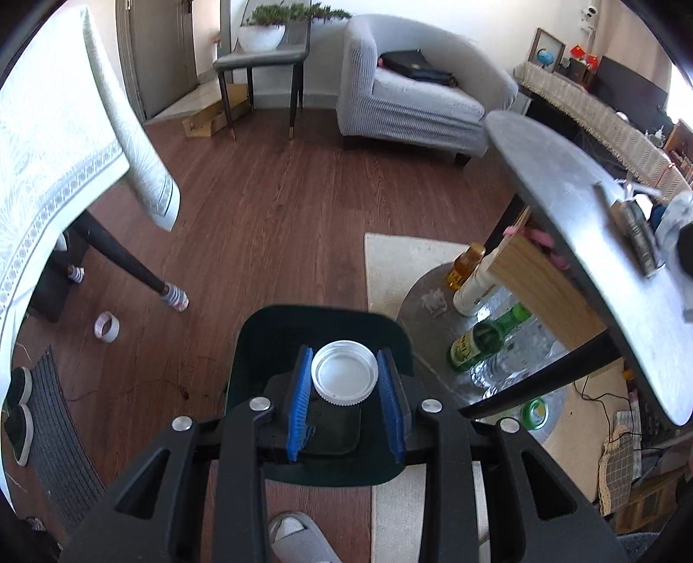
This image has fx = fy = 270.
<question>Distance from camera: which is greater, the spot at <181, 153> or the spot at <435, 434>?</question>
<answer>spot at <181, 153></answer>
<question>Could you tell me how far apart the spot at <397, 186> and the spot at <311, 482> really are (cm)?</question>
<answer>96.8</answer>
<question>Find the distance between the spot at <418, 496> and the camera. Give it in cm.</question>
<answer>42.7</answer>
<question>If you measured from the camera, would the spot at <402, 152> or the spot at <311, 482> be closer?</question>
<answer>spot at <311, 482></answer>
